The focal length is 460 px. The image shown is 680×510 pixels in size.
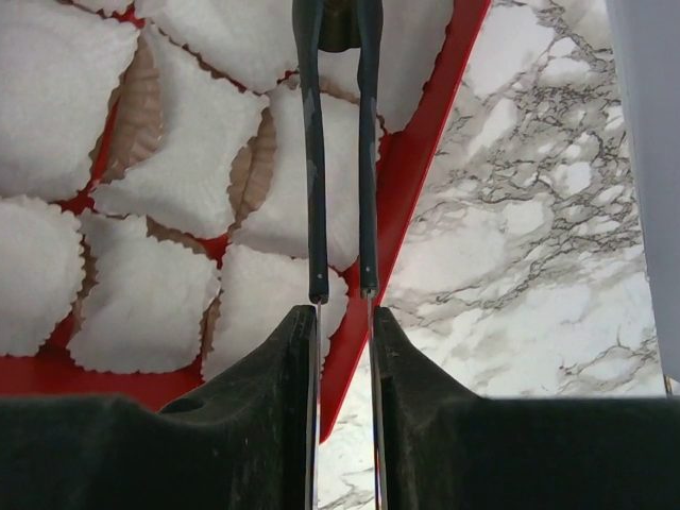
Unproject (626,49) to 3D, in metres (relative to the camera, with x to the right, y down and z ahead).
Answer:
(0.177, -0.127, 0.275)

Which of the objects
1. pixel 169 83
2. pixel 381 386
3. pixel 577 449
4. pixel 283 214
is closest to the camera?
pixel 577 449

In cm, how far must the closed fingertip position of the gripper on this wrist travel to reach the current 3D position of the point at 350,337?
9.4

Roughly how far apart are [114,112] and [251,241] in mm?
86

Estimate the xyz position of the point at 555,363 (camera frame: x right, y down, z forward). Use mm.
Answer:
(163, 82, 339)

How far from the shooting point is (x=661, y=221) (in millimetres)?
333

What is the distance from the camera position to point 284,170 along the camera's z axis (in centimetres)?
24.1

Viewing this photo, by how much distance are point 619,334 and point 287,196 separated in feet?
0.923

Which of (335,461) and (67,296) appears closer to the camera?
(67,296)

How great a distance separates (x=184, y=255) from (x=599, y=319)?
296mm

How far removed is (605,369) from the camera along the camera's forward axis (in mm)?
354

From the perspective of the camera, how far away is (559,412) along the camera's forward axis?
3.2 centimetres

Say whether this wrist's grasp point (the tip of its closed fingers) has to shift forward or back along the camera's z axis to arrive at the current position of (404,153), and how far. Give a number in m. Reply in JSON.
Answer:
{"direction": "forward", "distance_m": 0.084}

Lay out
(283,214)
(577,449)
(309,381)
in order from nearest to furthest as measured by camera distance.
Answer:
(577,449), (309,381), (283,214)

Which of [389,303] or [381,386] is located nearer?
[381,386]

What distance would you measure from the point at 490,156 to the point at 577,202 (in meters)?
0.076

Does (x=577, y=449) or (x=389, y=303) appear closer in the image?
(x=577, y=449)

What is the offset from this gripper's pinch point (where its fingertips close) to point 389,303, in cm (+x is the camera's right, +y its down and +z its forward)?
(2.9, 1.1, 14.0)

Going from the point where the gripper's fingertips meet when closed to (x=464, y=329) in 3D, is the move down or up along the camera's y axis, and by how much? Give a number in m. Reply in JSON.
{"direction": "down", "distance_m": 0.031}

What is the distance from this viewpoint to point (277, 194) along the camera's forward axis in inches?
9.58

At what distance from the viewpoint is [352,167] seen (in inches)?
9.76

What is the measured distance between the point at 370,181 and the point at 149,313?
0.162 meters

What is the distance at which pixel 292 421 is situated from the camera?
0.090 meters

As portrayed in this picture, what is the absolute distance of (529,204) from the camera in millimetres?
291

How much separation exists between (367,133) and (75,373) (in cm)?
18.9

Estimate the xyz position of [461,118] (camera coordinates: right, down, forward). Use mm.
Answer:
(70, -79, 263)

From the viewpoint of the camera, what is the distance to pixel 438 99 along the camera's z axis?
21.0 cm
